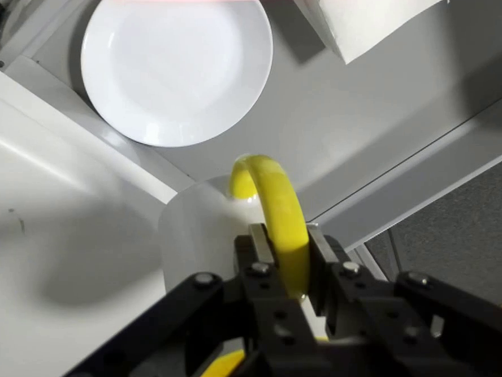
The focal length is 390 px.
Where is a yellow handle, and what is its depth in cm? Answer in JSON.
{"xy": [259, 177], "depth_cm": 16.5}
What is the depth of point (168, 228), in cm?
21.1
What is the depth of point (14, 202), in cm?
22.1
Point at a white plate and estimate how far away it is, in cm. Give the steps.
Location: (178, 54)
Endpoints: (82, 73), (268, 73)
Apparent size = 268 - 82 = 186 px
Physical size ≈ 18.7 cm
Distance = focal length · physical size / apparent size = 390 · 18.7 / 186 = 39.2 cm
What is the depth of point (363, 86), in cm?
47.9
